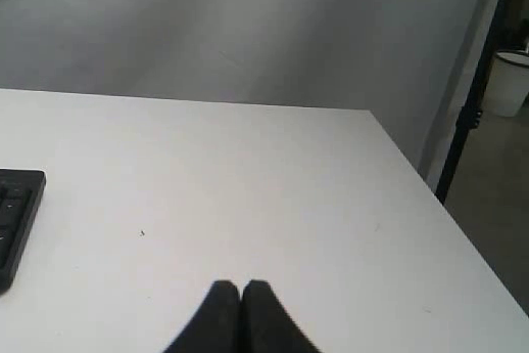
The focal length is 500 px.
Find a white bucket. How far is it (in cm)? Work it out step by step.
Position in the image: (520, 80)
Opposite edges: (504, 116), (521, 52)
Apparent span = sqrt((521 - 504)**2 + (116 - 52)**2) = 66 px
Actual span ~ 41.5 cm
Depth = focal length * actual span / apparent span = 500 * 41.5 / 66 = 314.4 cm
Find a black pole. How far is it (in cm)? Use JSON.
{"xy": [475, 93], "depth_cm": 93.1}
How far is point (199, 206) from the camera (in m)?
0.472
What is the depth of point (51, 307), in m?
0.348
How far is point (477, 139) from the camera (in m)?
2.607
